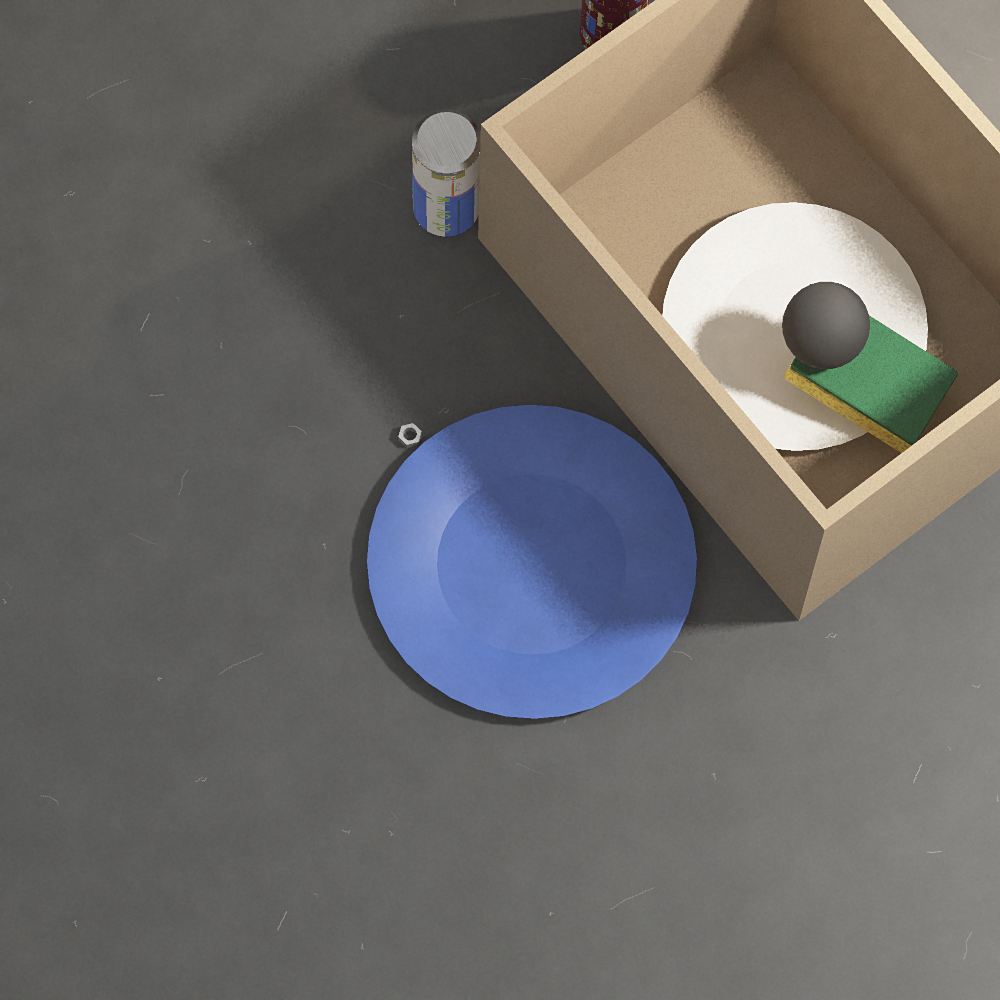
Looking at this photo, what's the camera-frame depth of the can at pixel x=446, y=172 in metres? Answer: approx. 3.13 m
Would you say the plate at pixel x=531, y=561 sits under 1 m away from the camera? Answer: no
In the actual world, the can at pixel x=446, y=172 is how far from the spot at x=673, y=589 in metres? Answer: approx. 0.36 m
